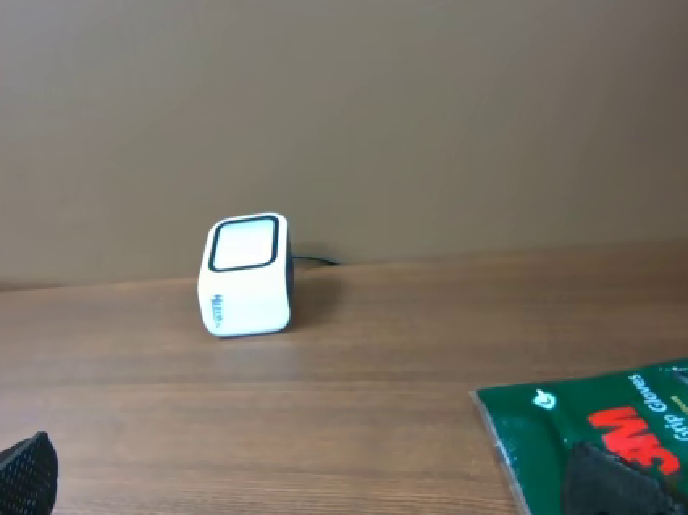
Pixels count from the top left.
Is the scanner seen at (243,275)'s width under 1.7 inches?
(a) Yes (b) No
(b)
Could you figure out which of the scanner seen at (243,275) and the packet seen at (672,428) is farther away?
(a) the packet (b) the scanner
(b)
